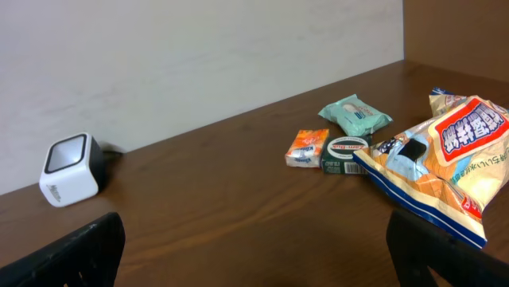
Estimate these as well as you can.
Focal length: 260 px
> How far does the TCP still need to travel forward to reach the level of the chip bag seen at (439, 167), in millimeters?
149 mm.
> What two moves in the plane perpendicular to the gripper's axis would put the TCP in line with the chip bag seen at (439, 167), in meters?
0.184 m right and 0.056 m down.
